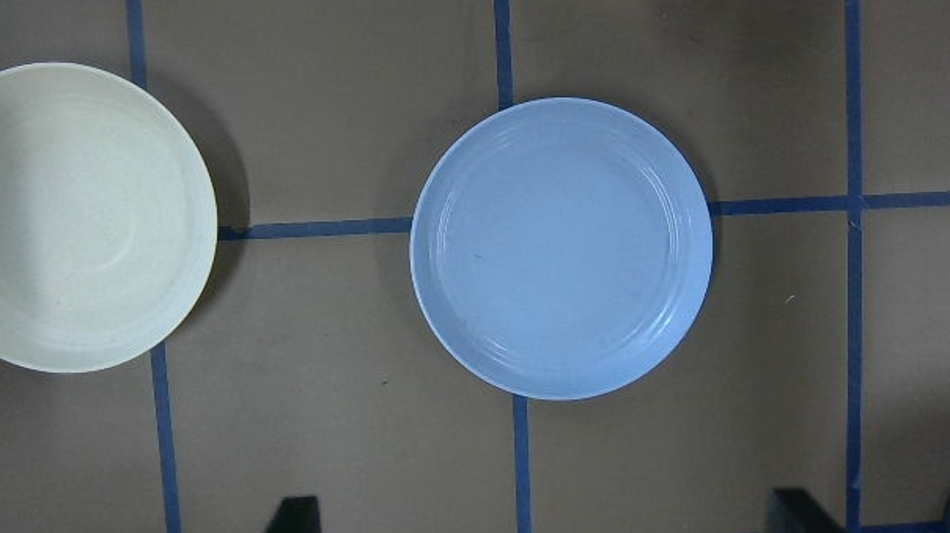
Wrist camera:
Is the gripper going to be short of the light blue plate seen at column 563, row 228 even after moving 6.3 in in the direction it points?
Yes
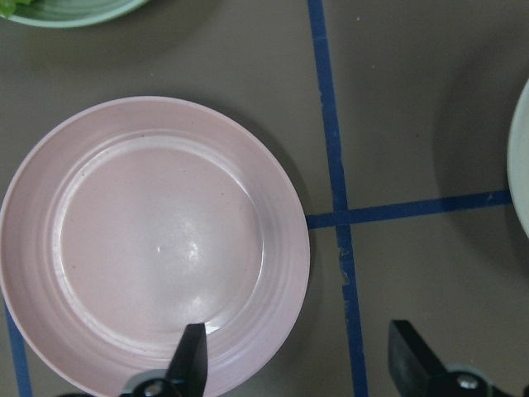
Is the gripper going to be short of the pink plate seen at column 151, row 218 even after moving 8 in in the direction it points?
No
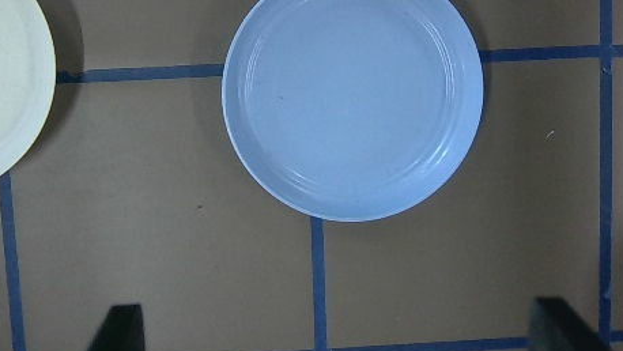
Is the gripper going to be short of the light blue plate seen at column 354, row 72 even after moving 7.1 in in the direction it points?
Yes
